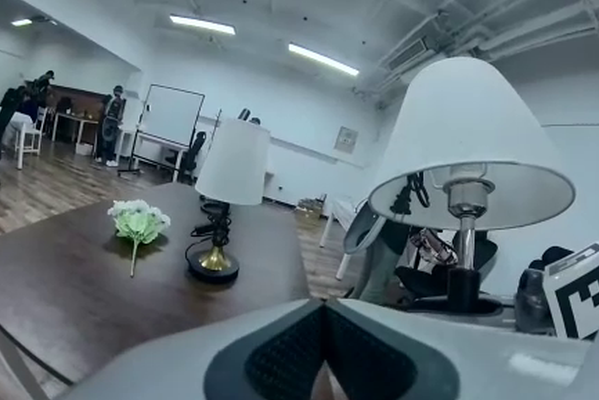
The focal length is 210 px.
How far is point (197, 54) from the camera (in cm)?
328.8
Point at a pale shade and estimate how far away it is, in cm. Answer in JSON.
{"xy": [233, 172], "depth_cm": 40.1}
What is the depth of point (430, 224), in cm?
28.1
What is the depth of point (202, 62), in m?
3.346
